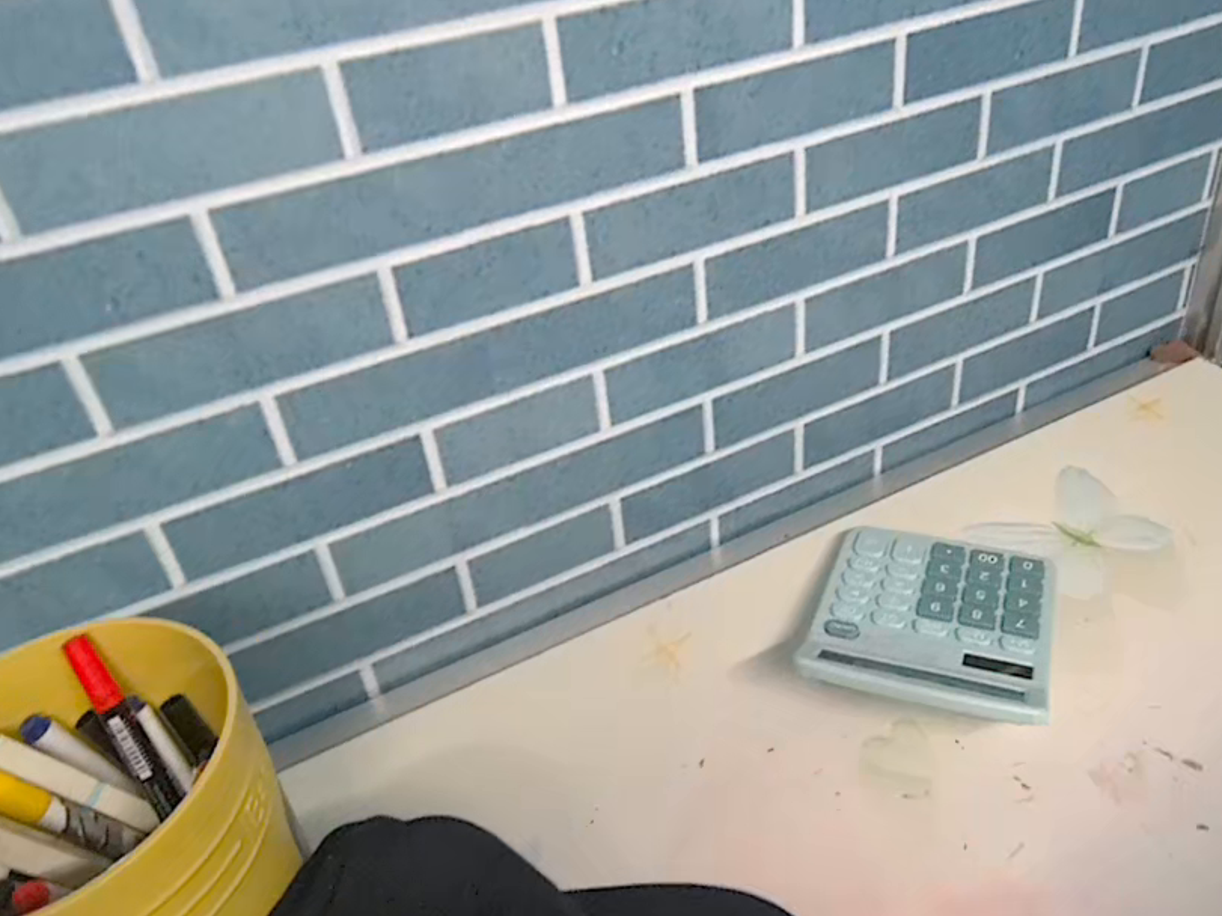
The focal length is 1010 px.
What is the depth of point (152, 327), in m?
0.40
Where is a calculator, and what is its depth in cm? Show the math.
Position in the image: (928, 618)
Opposite edges: (817, 599), (1051, 645)
Apparent size = sqrt((1051 - 817)**2 + (645 - 599)**2) = 238 px
True size ~ 11.9 cm
Depth = focal length * true size / apparent size = 1010 * 11.9 / 238 = 50.5 cm
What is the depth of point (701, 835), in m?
0.46
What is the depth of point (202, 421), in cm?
43.0
